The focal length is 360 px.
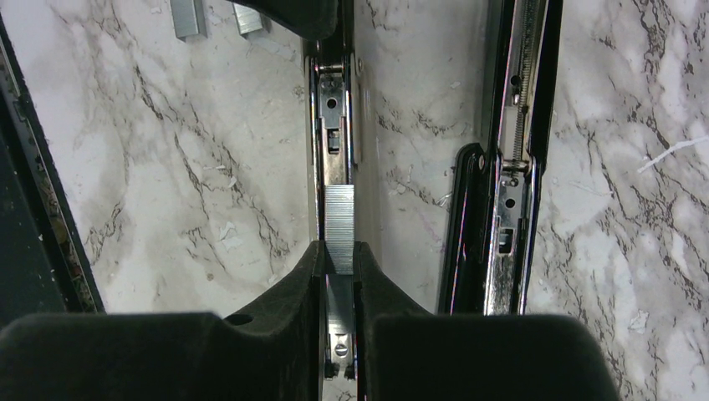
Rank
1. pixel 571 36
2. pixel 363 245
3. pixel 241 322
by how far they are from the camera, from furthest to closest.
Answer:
pixel 571 36 > pixel 363 245 > pixel 241 322

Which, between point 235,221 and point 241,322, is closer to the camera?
point 241,322

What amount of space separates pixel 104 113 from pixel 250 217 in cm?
9.8

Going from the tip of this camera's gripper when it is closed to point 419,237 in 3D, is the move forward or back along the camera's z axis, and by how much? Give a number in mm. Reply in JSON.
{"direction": "forward", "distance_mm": 31}

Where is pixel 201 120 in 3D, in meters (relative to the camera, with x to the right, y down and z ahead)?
(-0.080, -0.042, 0.187)

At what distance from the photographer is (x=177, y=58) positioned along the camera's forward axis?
0.604 feet

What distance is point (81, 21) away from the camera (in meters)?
0.188

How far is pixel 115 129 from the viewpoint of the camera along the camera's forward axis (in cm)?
19.3

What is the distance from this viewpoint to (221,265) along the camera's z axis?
195mm

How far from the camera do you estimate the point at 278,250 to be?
0.190 meters

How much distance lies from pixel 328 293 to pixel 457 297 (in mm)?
62

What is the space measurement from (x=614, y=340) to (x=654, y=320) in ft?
0.065

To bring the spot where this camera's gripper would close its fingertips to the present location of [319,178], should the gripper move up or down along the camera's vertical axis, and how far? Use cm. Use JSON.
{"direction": "up", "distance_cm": 2.9}

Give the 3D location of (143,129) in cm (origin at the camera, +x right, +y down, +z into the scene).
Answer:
(-11.3, -3.9, 19.1)

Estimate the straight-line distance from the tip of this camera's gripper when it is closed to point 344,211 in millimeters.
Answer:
15

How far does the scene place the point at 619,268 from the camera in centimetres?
17.0

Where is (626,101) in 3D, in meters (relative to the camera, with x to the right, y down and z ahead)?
(0.121, -0.045, 0.161)

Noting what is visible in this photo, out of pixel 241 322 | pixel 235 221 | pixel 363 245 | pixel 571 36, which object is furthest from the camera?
pixel 235 221

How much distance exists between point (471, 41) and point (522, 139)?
0.180 ft

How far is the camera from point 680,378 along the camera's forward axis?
0.173m

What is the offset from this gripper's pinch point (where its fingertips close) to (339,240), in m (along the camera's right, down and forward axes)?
(-0.002, -0.003, 0.001)

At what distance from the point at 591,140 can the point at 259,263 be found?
17.2 centimetres

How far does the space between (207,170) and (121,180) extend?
51mm

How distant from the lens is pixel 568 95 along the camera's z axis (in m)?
0.164

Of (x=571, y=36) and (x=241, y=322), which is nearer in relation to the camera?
(x=241, y=322)

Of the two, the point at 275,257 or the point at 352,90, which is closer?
the point at 352,90

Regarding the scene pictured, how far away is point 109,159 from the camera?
0.643ft
